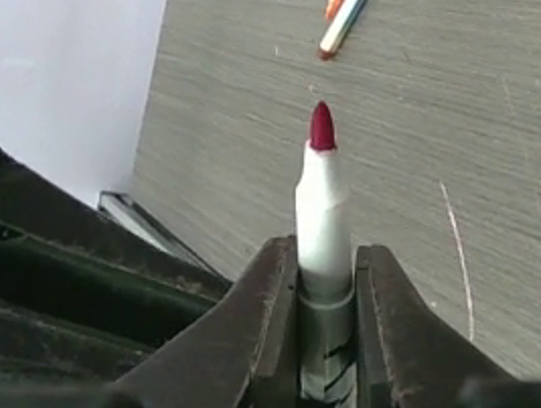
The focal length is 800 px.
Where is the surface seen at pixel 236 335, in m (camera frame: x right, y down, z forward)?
(-0.004, 0.016, 0.097)

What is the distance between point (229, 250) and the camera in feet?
1.924

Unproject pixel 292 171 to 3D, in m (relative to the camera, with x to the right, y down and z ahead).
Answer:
(0.015, -0.021, 0.519)

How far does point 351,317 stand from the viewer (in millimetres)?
128

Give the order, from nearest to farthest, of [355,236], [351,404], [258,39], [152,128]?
1. [351,404]
2. [355,236]
3. [258,39]
4. [152,128]

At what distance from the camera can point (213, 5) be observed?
641 mm

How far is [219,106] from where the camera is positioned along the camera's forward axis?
619 millimetres

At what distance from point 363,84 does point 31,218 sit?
1.076 ft

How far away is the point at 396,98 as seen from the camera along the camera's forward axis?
433 mm

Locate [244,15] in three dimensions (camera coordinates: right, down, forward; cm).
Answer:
(-1.9, -14.2, 59.7)

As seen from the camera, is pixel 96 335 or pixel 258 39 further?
pixel 258 39

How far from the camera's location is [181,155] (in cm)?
67.3

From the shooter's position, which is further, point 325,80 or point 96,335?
point 325,80

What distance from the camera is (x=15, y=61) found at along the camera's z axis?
74.3cm

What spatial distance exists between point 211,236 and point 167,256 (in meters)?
0.453

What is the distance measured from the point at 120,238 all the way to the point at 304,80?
0.370m

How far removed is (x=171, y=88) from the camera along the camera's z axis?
0.702 meters

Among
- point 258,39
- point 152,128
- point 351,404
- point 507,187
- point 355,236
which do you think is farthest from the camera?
point 152,128

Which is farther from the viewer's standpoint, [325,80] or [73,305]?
[325,80]

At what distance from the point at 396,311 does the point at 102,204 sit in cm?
73.0

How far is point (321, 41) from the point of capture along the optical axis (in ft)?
1.590

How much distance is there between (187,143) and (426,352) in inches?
22.94

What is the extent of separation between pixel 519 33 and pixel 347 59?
13.6 centimetres
